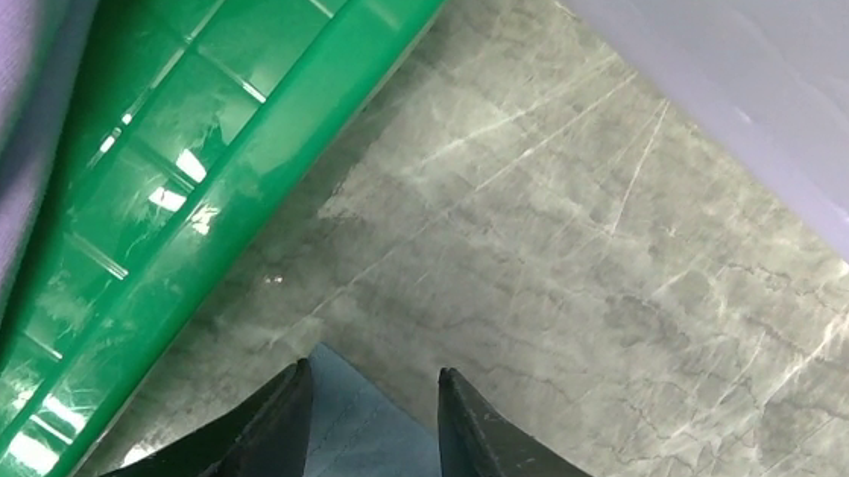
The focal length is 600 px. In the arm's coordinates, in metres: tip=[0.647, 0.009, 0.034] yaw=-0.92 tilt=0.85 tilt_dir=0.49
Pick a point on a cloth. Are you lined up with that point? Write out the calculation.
Cloth: at (2, 9)
Where the gripper would land if lowered straight down: (368, 372)
Error right in the image ≈ -0.072 m
Error up in the image ≈ 0.074 m
Image right, in the arm's axes = (cos(yaw), sin(yaw)) = (cos(-0.92), sin(-0.92)) = (0.606, -0.796)
Image up, in the arm's axes = (-sin(yaw), cos(yaw)) = (0.796, 0.606)
Move = error right · image right + error up · image up = -0.072 · (0.606, -0.796) + 0.074 · (0.796, 0.606) = (0.015, 0.102) m
Goal = tip + move = (0.647, 0.009) + (0.015, 0.102) = (0.662, 0.111) m
Length of the move = √(0.015² + 0.102²) = 0.103 m
Lined up (within 0.02 m)? 0.103 ≥ 0.02, so no
